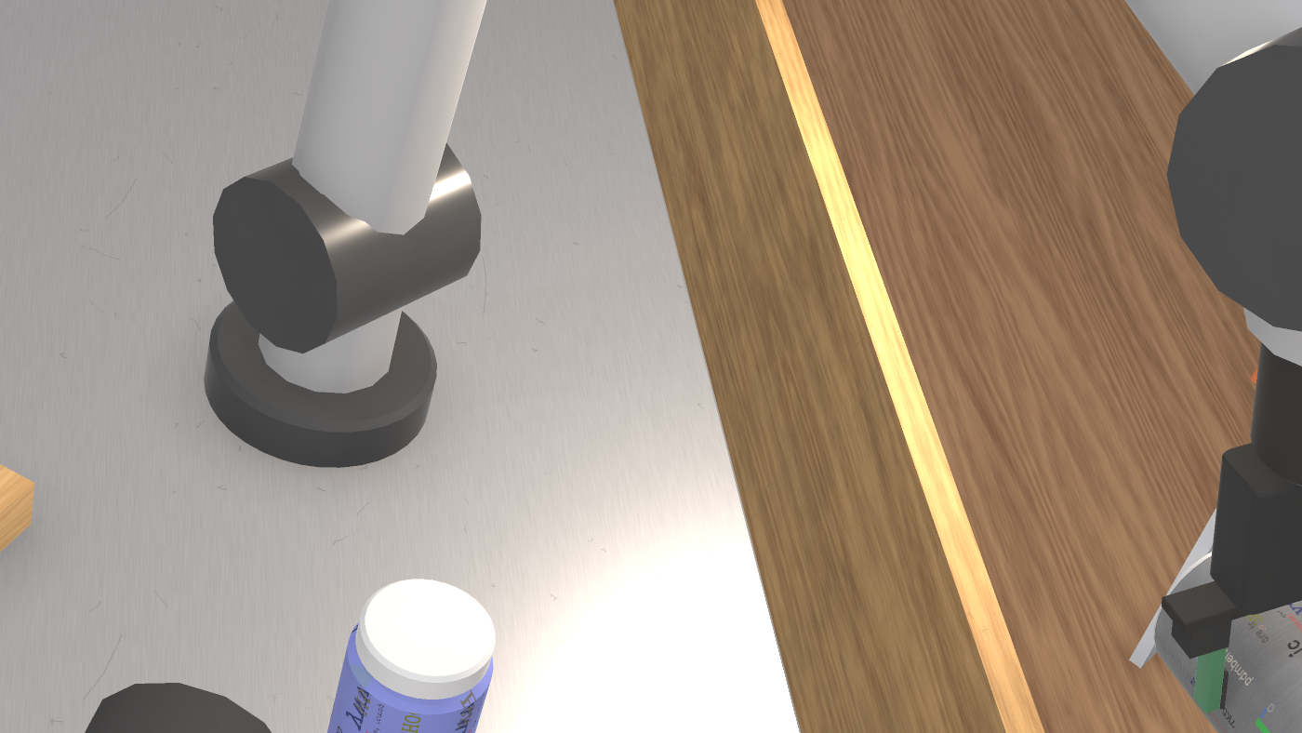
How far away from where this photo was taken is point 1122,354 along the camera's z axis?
8.398ft

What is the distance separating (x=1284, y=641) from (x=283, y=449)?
1.858ft

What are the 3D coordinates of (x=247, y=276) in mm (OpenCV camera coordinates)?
(-214, -48, 1167)

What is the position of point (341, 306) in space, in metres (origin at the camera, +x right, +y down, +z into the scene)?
(-0.159, -0.031, 1.128)

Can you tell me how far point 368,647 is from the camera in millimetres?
938

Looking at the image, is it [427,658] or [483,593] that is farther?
[483,593]

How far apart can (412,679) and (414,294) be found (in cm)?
30.3

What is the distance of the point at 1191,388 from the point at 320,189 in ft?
5.351

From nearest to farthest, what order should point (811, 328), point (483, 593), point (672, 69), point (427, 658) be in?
point (427, 658) < point (483, 593) < point (811, 328) < point (672, 69)

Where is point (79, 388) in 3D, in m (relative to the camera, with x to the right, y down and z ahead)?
(-0.316, 0.012, 1.214)

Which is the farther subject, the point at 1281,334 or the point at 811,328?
the point at 811,328

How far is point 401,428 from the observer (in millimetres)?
1218

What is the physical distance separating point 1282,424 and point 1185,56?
14.2 centimetres

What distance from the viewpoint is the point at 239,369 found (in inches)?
47.43

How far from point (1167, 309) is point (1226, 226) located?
1.980 meters

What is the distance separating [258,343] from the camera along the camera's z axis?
1.224 metres

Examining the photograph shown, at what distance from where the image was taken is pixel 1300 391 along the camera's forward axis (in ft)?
2.529

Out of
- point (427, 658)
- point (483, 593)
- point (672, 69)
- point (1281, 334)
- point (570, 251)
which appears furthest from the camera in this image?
point (672, 69)

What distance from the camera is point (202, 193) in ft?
4.491

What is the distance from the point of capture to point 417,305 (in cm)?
133.8

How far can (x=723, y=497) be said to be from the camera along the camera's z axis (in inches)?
50.22

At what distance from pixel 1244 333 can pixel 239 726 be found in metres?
2.147

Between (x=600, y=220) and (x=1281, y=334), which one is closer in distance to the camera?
(x=1281, y=334)
